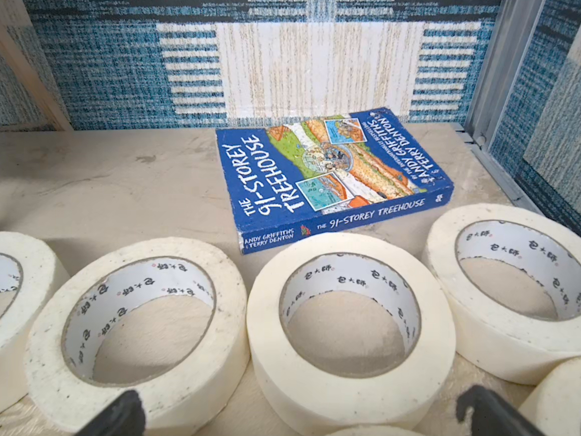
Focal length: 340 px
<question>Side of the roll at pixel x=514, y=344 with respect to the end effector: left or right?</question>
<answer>right</answer>
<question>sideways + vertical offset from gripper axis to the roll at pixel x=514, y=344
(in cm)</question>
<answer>right by 11.2 cm / down by 5.1 cm</answer>
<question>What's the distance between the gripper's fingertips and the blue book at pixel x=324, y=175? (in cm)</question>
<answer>23.3 cm</answer>
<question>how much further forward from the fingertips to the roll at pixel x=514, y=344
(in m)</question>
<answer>0.074 m</answer>
